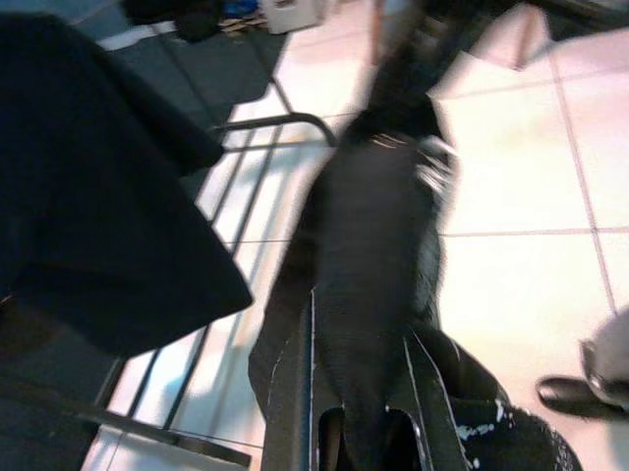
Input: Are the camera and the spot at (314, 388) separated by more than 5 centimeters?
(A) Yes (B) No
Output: A
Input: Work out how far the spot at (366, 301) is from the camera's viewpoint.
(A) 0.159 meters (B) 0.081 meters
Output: B
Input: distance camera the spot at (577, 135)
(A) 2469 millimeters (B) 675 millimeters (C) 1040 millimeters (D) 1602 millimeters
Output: C
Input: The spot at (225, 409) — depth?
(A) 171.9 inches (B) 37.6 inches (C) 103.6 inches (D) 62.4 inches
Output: B
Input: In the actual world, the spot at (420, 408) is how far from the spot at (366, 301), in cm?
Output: 2.3 centimeters
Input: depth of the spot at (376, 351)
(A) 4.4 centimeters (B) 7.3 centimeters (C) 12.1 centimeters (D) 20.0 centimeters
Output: B
